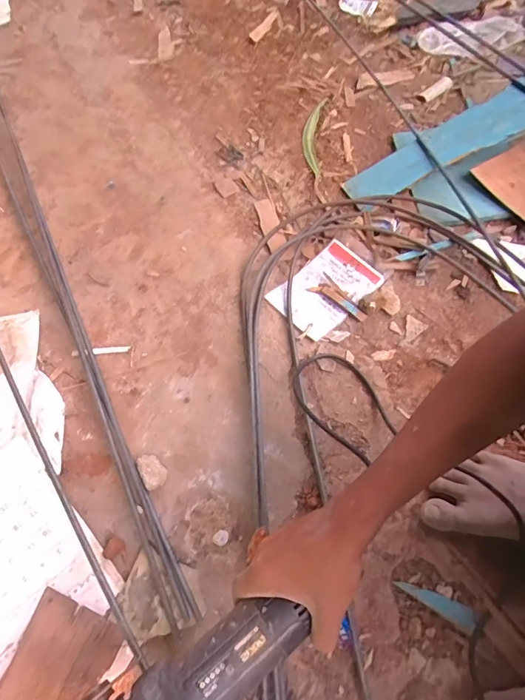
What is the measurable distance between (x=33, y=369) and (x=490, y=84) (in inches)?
38.93

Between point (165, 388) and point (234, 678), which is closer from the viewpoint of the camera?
point (234, 678)

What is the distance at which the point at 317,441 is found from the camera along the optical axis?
1.857 ft

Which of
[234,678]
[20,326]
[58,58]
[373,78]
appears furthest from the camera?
[58,58]

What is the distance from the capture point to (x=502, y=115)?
27.51 inches

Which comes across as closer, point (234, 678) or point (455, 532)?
point (234, 678)

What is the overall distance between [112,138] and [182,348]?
48.6 cm

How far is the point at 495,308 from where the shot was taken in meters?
0.653

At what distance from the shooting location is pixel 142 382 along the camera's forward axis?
2.019 feet

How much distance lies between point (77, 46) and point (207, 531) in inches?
41.01

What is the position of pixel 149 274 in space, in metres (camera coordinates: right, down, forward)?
(-0.183, -0.123, 0.685)

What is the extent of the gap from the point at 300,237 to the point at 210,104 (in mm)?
411

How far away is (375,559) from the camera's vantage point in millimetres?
500

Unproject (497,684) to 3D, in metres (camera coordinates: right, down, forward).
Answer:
(0.252, 0.358, 0.454)

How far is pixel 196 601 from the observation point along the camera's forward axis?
0.481m

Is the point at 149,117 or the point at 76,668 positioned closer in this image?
the point at 76,668

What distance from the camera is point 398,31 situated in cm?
86.2

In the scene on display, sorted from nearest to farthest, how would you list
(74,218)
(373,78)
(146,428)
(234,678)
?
1. (234,678)
2. (146,428)
3. (74,218)
4. (373,78)

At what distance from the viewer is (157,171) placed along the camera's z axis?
77.4 cm

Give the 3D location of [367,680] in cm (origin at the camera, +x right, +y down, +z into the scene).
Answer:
(11.3, 35.8, 45.9)

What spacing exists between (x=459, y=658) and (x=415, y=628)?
0.171 ft

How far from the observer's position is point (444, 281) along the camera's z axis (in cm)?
69.1

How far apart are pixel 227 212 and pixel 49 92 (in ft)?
1.614
